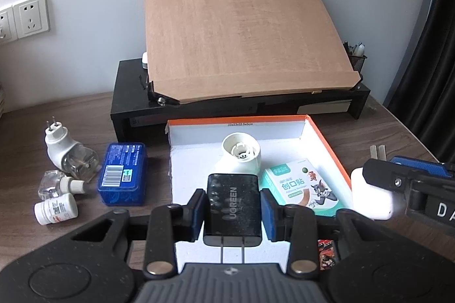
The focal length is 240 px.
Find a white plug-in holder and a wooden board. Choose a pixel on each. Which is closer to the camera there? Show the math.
White plug-in holder: pixel (242, 150), depth ≈ 32.8 cm
Wooden board: pixel (221, 37), depth ≈ 38.5 cm
Depths: 32.8 < 38.5
Closer: white plug-in holder
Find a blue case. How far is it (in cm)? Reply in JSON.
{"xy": [121, 184], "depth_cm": 28.2}
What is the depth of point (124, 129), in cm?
35.0
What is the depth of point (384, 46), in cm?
68.2
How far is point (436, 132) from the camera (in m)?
0.651
